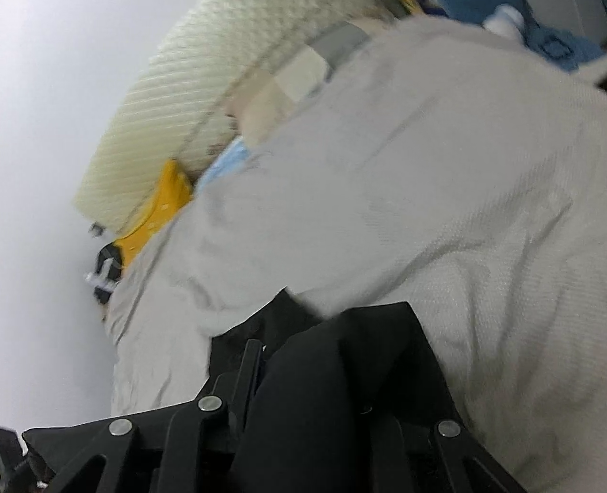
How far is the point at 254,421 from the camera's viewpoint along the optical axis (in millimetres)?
65

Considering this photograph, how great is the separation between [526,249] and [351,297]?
24.7 centimetres

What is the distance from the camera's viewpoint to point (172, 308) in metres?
0.782

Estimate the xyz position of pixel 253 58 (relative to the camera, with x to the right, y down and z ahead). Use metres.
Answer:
(-0.176, -0.723, 0.945)

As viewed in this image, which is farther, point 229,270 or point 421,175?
point 229,270

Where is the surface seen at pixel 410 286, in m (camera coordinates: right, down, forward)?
(0.134, 0.048, 0.348)

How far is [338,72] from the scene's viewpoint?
71.9 centimetres

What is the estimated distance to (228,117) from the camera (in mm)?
1105

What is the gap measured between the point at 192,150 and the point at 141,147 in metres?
0.240

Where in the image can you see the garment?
(335, 413)

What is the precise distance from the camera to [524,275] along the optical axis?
9.67 inches

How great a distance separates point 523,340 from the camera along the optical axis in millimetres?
217

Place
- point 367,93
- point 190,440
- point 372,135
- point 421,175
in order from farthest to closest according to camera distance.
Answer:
point 367,93
point 372,135
point 421,175
point 190,440

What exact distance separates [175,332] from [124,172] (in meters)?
0.902

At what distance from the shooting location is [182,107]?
3.396 feet

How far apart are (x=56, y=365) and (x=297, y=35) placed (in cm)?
193.6

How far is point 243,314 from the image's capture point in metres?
0.549

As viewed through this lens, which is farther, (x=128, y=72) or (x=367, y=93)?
(x=128, y=72)
